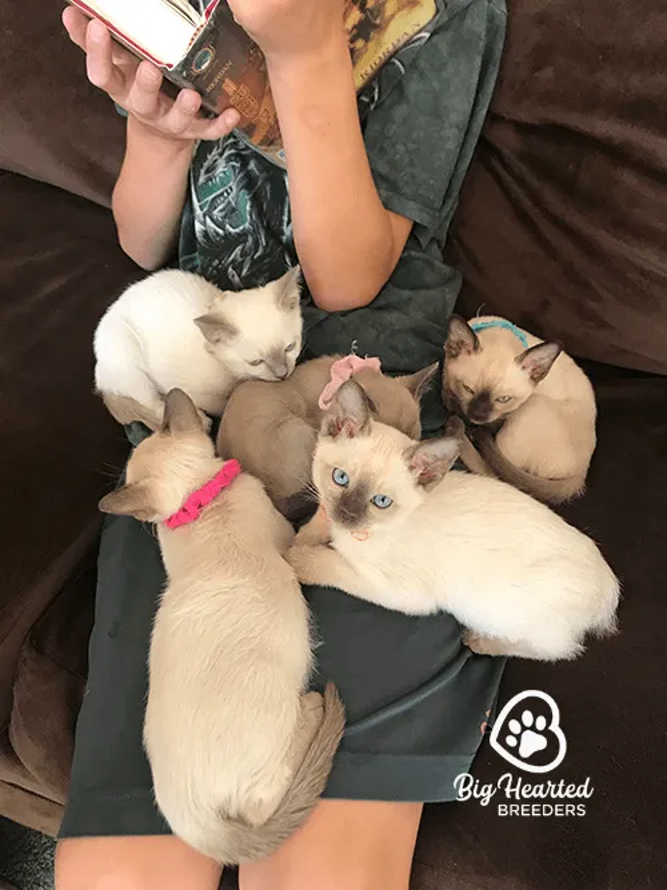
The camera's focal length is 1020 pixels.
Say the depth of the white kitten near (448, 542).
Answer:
roughly 26.2 inches
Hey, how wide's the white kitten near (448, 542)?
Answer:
roughly 3.9 inches
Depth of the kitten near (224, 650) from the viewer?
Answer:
roughly 24.1 inches
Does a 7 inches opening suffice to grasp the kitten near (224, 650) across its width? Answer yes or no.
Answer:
yes
